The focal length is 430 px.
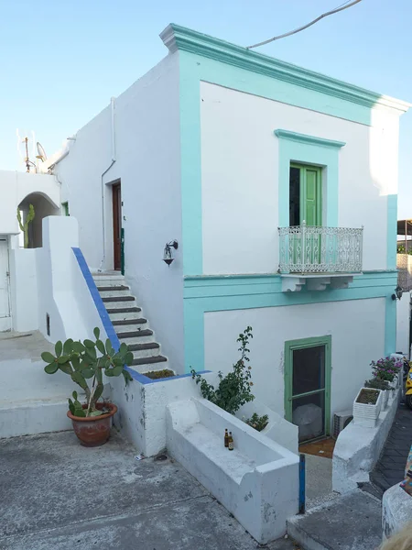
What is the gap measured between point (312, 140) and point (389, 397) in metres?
4.89

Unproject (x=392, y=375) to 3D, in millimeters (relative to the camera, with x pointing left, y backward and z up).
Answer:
(-3393, -7781, -1826)

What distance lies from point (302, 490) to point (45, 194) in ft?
37.1

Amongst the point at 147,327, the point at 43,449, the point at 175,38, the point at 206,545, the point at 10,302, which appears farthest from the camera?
the point at 10,302

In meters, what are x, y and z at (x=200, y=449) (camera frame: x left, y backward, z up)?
(0.06, -4.38, -1.79)

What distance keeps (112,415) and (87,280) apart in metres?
2.72

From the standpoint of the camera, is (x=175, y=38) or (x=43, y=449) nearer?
(x=43, y=449)

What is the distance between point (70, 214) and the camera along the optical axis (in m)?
12.1

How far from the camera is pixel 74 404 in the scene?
5.29m

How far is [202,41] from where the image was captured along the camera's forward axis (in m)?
6.73

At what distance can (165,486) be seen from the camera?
14.1 feet

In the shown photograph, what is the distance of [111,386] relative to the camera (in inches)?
239

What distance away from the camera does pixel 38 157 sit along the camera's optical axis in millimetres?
14445

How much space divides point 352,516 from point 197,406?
2209 mm

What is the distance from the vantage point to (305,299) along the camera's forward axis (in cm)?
834

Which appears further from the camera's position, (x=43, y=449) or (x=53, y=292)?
(x=53, y=292)

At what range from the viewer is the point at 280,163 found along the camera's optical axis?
7910mm

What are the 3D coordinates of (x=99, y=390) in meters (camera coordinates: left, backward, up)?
(1.33, -5.32, -1.43)

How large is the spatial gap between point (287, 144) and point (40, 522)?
6.94 metres

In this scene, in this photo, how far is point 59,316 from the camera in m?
7.61

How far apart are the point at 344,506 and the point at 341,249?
5.32m

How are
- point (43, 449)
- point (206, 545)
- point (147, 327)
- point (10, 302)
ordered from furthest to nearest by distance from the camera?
point (10, 302) → point (147, 327) → point (43, 449) → point (206, 545)

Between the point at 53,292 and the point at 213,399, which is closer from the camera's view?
the point at 213,399
